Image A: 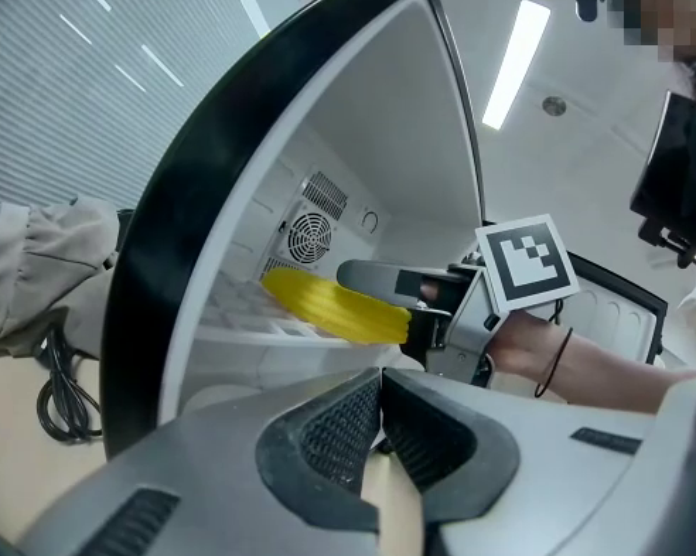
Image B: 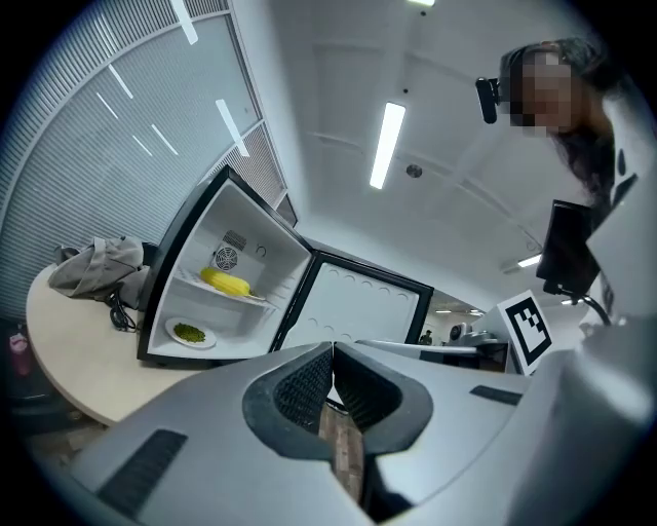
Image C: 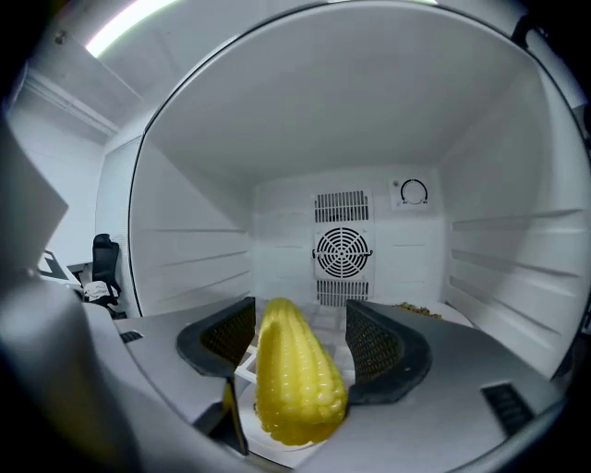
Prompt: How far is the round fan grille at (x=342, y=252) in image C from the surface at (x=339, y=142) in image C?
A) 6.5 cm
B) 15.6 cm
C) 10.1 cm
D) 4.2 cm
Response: B) 15.6 cm

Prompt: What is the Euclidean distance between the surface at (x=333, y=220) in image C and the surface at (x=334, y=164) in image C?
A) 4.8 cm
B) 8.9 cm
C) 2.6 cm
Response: B) 8.9 cm

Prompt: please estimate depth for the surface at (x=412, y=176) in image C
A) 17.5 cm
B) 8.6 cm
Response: A) 17.5 cm

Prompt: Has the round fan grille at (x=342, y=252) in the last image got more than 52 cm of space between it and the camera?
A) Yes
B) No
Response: B) No

